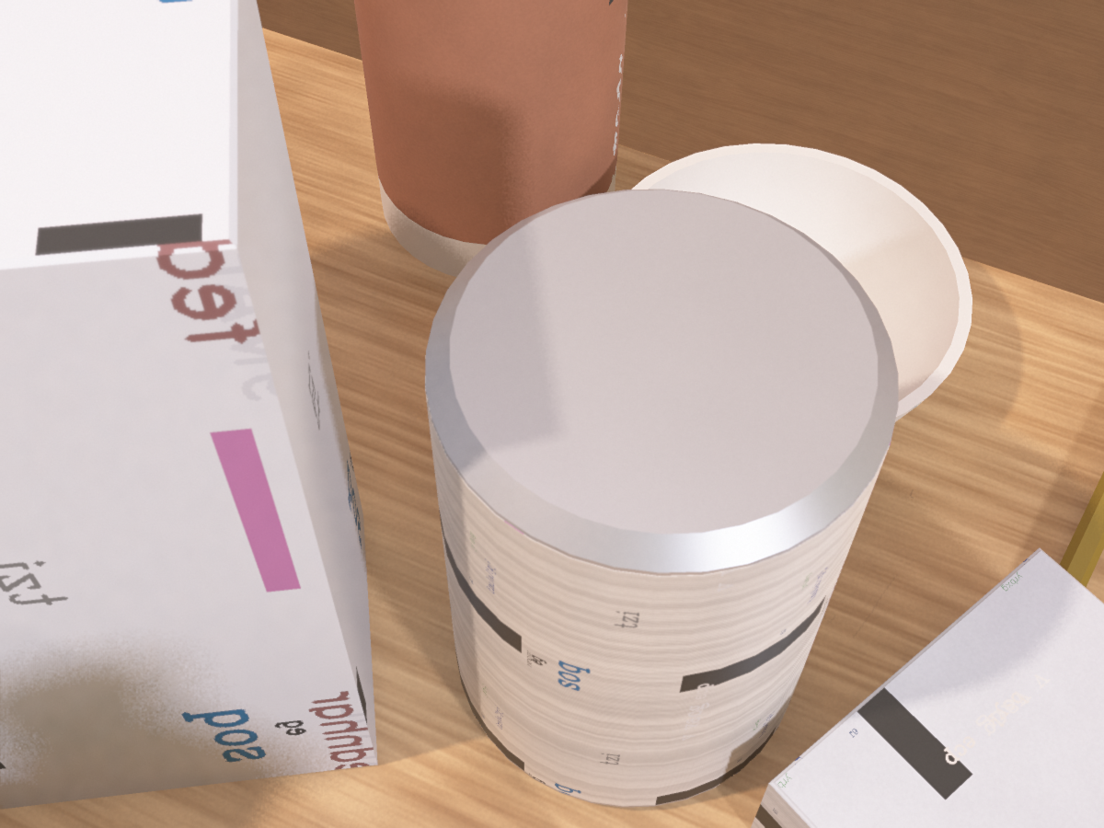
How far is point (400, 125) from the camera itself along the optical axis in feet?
1.07

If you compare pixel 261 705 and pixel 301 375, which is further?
pixel 261 705

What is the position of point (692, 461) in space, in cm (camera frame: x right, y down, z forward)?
(2.0, 0.7, 20.2)

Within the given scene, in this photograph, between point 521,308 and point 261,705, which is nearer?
point 521,308

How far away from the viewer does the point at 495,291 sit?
0.22 metres

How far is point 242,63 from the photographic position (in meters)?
0.17

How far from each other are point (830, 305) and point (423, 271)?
167 mm

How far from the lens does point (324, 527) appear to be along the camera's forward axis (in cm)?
22.3

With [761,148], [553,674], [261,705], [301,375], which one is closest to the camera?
[301,375]

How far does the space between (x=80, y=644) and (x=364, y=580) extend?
8.5 centimetres

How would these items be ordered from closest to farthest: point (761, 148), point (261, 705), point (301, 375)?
1. point (301, 375)
2. point (261, 705)
3. point (761, 148)

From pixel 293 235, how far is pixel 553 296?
43mm

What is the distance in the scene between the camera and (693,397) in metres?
0.21

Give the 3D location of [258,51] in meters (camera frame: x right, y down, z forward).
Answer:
(-0.042, -0.051, 0.196)

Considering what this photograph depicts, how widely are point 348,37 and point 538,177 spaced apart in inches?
60.89

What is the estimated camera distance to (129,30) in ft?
0.56

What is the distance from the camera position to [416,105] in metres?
0.32

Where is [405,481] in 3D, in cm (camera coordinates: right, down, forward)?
(-3.5, 1.6, 32.8)

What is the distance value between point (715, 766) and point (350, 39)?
1646mm

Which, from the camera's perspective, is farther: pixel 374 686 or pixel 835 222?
pixel 835 222

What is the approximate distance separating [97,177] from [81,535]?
0.06m

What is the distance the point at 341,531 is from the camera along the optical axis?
0.840 ft

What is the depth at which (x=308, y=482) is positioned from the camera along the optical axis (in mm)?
205
